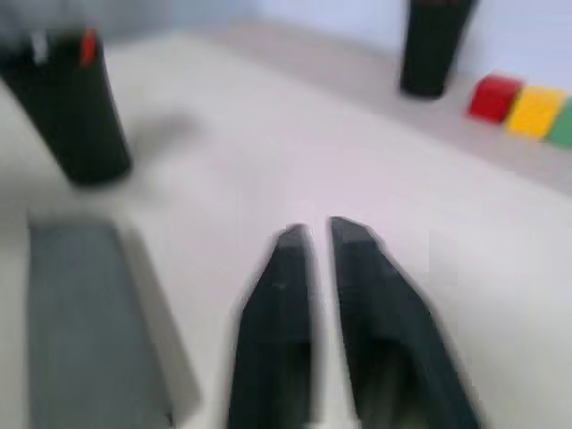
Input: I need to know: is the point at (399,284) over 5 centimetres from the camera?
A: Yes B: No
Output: A
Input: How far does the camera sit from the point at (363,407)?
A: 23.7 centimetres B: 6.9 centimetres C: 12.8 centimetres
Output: B
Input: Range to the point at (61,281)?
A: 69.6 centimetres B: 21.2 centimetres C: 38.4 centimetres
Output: B
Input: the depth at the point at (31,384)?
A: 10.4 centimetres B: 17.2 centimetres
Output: B
